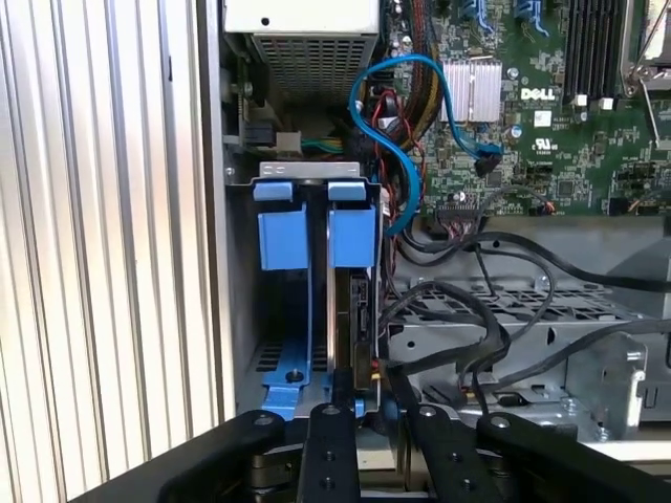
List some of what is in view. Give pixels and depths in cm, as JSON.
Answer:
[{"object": "disk", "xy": [355, 315], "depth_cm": 20.0}]

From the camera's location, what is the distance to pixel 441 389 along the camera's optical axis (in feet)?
0.799

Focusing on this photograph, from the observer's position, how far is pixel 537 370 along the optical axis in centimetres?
25.2

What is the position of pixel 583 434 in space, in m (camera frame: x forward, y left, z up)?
(0.207, -0.126, -0.090)

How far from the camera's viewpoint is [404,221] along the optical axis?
233 millimetres

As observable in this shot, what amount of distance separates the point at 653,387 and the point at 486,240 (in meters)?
0.144

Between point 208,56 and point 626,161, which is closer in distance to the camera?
point 208,56

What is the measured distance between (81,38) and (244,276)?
0.244m

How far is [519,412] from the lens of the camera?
9.58 inches

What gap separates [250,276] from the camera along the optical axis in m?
0.236

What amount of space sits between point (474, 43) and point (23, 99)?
343mm

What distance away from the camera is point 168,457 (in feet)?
0.281

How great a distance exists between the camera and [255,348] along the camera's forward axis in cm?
26.1

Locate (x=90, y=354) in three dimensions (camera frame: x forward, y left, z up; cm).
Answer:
(34.7, 20.6, -8.2)

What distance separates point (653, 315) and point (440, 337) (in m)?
0.141

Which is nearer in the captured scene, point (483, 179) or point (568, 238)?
point (483, 179)

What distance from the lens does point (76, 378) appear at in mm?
349

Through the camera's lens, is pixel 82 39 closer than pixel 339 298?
No
